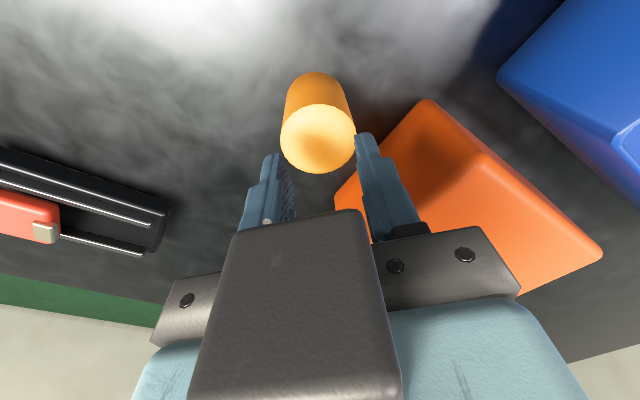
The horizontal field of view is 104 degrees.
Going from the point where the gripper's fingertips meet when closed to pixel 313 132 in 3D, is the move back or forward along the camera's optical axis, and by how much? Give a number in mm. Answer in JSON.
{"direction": "forward", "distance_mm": 29}

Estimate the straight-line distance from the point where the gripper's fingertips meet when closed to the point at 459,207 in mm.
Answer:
117

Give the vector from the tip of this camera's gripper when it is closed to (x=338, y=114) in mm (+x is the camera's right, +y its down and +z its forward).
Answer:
(12, -38, 25)

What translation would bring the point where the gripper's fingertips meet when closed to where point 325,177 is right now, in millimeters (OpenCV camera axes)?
(6, -5, 163)

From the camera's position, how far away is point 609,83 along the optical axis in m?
0.160

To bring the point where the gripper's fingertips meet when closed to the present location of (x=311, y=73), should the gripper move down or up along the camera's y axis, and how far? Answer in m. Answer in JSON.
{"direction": "up", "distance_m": 0.094}

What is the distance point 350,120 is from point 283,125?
5.0 cm

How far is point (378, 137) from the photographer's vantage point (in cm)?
28.6

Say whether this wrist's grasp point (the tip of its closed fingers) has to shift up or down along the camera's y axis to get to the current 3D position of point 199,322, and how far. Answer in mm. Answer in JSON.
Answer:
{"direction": "down", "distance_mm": 56}

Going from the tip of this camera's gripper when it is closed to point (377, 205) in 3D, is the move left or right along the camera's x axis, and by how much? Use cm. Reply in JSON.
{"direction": "right", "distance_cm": 2.2}

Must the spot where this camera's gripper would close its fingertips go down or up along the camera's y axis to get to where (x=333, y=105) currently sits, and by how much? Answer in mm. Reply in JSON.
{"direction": "up", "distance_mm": 45}

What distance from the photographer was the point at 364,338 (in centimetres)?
3.6

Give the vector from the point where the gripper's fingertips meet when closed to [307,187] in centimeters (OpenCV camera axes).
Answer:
(-1.7, 0.7, 17.3)

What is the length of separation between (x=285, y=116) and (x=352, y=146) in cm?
5.7

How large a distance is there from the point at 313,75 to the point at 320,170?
0.298 ft

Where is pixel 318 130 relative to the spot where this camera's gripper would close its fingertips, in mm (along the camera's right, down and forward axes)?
(-2, -28, 28)

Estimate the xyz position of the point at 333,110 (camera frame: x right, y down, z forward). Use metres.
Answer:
(0.010, -0.064, 0.180)

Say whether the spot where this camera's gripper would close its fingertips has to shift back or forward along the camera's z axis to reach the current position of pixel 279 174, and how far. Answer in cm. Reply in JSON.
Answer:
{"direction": "back", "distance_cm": 2.1}

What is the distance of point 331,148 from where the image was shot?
7.68 inches

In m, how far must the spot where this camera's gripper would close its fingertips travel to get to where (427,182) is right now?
0.094
